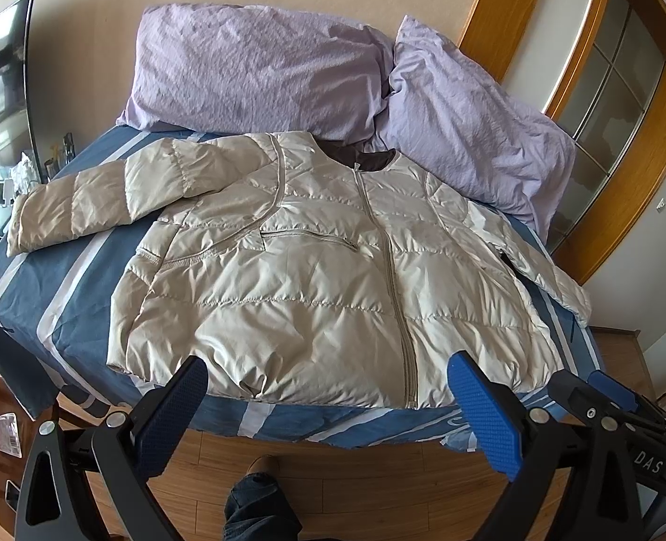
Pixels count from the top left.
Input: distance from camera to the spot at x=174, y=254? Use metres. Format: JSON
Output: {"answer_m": 0.277}
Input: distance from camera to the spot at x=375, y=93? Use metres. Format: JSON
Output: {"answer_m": 0.553}
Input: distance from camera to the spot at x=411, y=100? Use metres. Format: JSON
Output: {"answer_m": 0.531}
